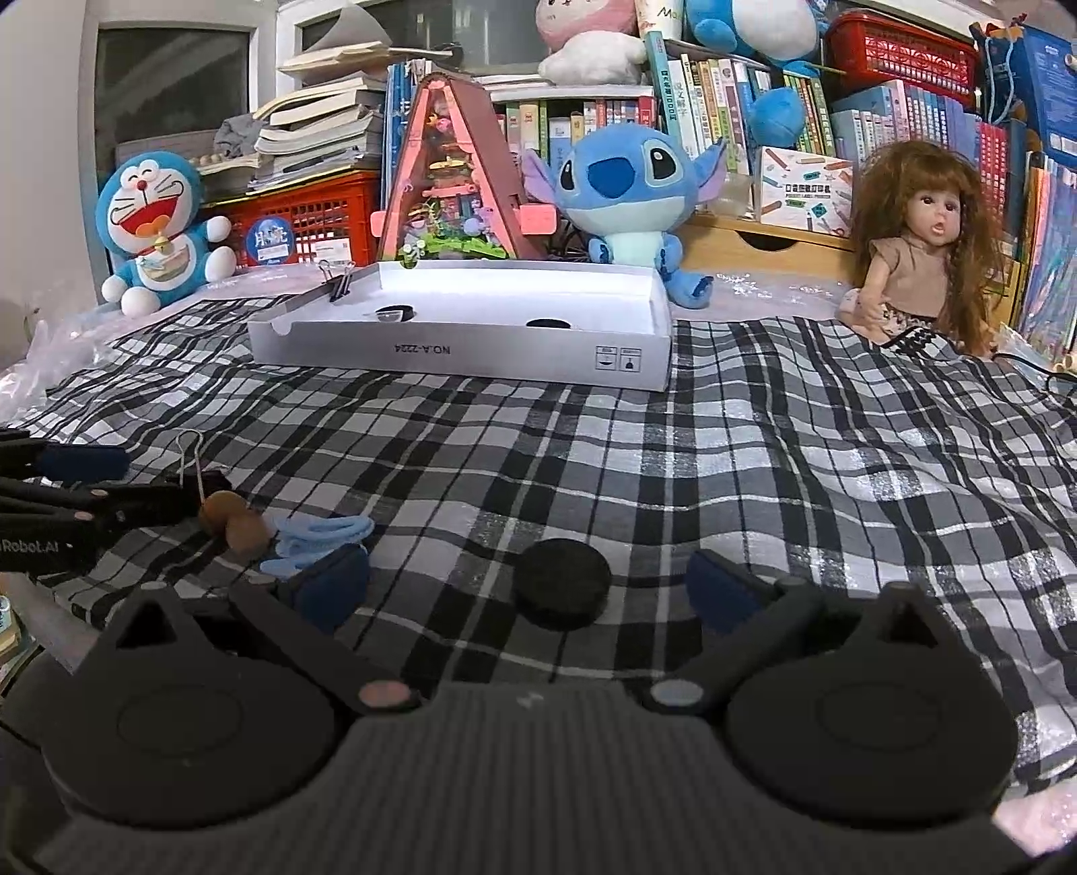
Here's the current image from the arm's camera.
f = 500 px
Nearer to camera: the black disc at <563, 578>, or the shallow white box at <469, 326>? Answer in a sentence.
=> I'd say the black disc.
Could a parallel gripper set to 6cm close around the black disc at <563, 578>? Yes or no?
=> yes
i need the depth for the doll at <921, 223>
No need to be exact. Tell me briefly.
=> Around 35cm.
